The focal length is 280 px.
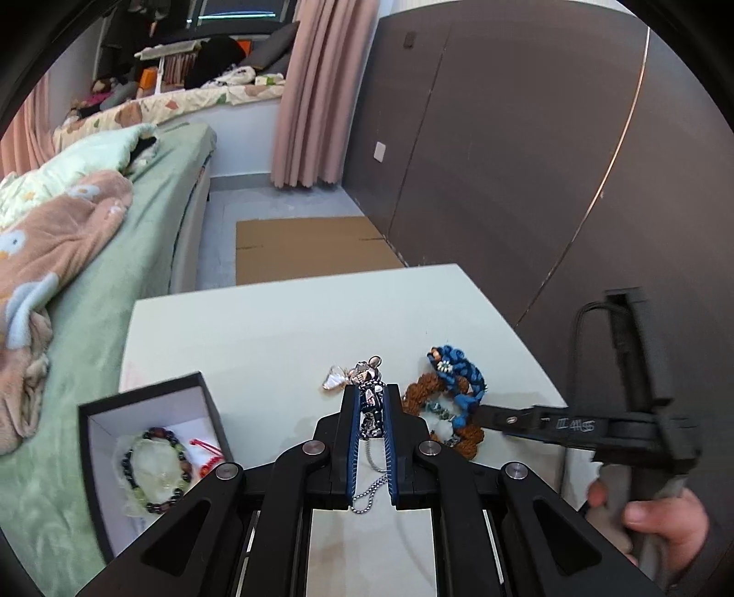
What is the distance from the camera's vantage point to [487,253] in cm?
76.4

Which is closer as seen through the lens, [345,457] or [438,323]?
[345,457]

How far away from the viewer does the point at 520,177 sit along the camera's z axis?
59.6 cm

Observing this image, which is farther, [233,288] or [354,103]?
[354,103]

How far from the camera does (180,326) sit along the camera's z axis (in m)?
0.236

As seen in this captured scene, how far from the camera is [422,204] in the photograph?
998 mm

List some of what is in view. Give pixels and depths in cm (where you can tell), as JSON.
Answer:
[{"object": "metal pendant", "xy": [369, 395]}, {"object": "dark wall", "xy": [528, 161], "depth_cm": 55.9}, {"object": "dark bead bracelet", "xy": [156, 464]}, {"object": "white table", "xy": [275, 340], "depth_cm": 25.5}, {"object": "open black box", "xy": [152, 427], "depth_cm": 15.6}]

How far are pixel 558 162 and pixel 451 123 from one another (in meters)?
0.436

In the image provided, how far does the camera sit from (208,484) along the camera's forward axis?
2.31 inches

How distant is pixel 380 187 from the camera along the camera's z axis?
1258 mm

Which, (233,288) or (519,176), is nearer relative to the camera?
(233,288)

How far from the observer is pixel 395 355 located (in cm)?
27.2

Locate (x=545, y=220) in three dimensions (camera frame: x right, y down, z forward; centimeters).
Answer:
(43.1, -24.2, 56.4)

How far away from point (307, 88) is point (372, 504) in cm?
158.1

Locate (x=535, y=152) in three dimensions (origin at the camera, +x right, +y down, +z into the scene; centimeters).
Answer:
(42.0, -42.0, 53.1)

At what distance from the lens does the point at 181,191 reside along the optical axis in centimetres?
54.6

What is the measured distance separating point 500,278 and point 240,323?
70.2cm

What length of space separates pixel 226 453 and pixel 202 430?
0.211 ft
